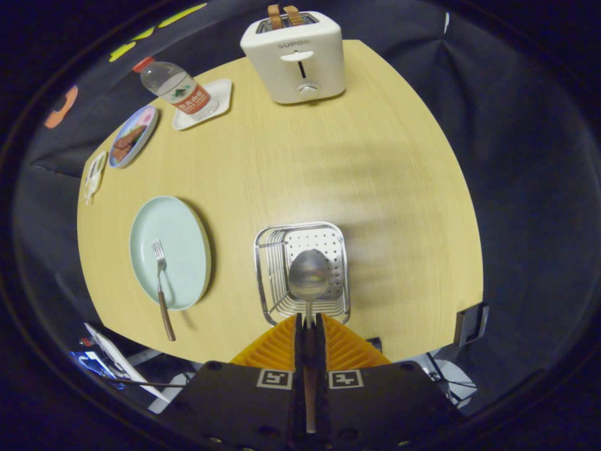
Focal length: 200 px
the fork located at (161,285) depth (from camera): 11in
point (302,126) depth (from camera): 11in
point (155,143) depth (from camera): 13in
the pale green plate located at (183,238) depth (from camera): 11in
